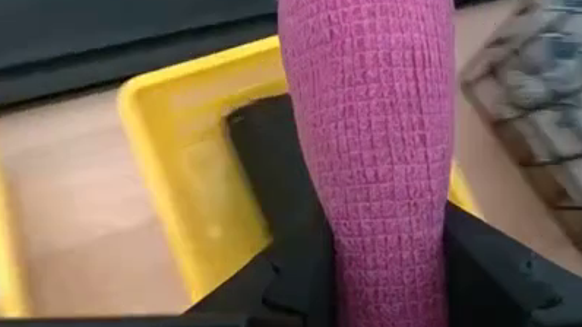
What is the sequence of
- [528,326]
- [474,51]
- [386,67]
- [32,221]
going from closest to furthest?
[528,326] < [386,67] < [32,221] < [474,51]

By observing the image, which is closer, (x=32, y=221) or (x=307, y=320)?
(x=307, y=320)

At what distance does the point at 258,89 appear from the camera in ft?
0.656

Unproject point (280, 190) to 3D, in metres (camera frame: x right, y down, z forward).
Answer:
(-0.004, 0.011, 0.195)

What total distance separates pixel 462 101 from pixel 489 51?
0.030m

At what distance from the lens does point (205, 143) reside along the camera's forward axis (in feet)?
0.709

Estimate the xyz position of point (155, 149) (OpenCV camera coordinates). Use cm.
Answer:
(-4.6, -0.5, 16.9)

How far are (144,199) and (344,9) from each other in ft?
0.514

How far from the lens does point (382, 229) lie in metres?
0.082

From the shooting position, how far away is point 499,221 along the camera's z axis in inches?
9.53

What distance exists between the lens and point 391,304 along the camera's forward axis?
0.083 metres

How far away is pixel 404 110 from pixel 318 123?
1.6 centimetres

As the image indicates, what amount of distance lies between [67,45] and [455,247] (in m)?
0.188

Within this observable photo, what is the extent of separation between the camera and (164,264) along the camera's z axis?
20.9cm

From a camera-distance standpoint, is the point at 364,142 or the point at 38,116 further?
the point at 38,116

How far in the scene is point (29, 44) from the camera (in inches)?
8.38

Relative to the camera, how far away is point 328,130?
3.33 inches

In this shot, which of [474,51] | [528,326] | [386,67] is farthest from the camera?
[474,51]

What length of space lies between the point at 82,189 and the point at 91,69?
0.167 feet

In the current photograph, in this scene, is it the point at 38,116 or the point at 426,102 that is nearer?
the point at 426,102

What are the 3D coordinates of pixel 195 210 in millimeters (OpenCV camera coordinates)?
(-41, 20, 211)

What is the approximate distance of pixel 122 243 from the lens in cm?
20.8
